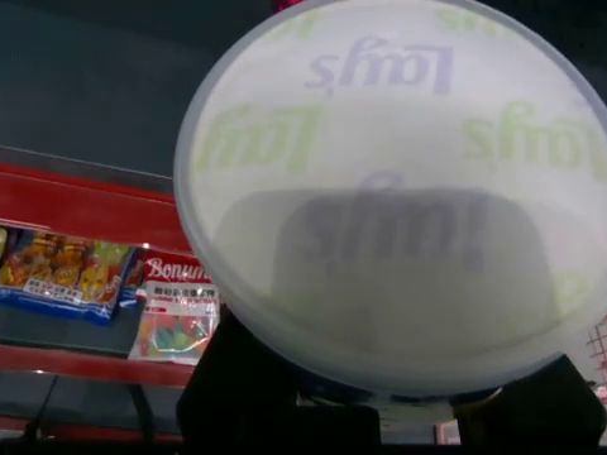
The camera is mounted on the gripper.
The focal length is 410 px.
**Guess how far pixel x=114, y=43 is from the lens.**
Roughly 322 millimeters

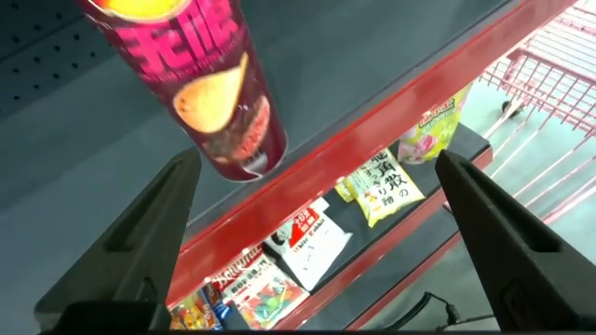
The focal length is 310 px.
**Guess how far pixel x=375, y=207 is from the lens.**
Roughly 619 millimeters

